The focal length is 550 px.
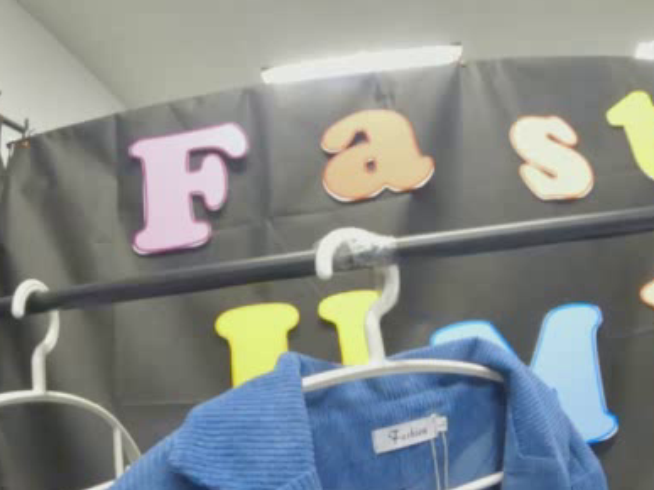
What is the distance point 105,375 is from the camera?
100.0cm

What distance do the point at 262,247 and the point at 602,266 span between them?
70.6 centimetres

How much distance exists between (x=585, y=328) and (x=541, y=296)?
0.11 meters

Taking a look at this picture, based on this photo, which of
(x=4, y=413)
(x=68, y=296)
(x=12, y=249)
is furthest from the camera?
(x=12, y=249)

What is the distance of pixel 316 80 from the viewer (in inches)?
52.03

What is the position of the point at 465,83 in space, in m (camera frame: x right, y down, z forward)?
(0.358, -0.456, 1.273)

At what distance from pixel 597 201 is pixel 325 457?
1032 mm

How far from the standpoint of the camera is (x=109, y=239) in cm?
116.0

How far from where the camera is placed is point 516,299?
98.8 cm

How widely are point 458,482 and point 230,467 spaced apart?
19.9 centimetres

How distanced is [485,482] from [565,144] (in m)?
1.05

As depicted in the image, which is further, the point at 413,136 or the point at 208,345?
the point at 413,136

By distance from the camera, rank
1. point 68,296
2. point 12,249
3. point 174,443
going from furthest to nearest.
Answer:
point 12,249 > point 68,296 > point 174,443

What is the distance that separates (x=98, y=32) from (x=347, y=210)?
2.19m

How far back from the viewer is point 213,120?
4.234ft

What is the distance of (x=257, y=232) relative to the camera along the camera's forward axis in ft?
3.73

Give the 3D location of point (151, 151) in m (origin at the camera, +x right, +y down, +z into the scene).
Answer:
(-0.419, -0.269, 1.256)

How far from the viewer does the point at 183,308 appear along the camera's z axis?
41.08 inches

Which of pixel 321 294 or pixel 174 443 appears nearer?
pixel 174 443

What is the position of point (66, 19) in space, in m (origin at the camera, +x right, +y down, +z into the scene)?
(-1.265, -1.386, 2.361)

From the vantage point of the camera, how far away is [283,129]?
1.26m

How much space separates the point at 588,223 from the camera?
33.5 cm
